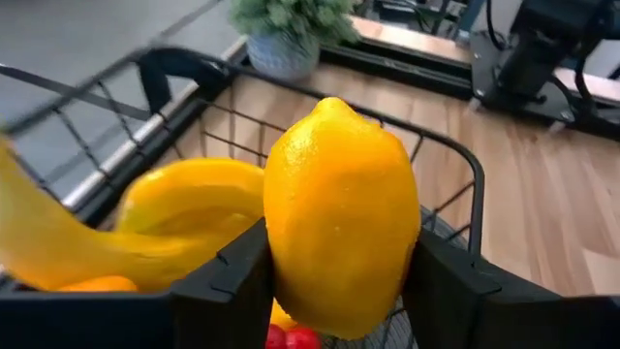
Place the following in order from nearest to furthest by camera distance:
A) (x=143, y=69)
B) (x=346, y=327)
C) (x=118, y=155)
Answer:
(x=346, y=327) < (x=118, y=155) < (x=143, y=69)

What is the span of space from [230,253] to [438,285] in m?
0.050

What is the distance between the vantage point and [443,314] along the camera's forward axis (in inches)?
2.83

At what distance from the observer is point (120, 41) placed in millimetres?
2079

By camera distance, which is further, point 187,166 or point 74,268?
point 187,166

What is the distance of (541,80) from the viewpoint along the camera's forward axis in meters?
0.396

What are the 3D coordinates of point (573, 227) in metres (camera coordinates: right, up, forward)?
(0.258, -0.049, 0.307)

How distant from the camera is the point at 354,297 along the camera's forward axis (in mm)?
82

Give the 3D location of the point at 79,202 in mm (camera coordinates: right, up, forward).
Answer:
(-191, -20, 255)

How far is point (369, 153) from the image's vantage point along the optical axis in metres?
0.078

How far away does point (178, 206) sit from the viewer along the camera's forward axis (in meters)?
0.195

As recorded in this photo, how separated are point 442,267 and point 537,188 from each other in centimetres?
34.2

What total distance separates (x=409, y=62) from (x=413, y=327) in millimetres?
459

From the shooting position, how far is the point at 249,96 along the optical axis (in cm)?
39.1

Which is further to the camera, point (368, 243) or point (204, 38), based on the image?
point (204, 38)

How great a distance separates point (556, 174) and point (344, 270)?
1.271 feet

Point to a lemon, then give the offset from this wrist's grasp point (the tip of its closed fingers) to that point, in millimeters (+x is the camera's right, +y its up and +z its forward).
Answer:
(338, 213), offset (-4, 10, -33)

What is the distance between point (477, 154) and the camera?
364 mm
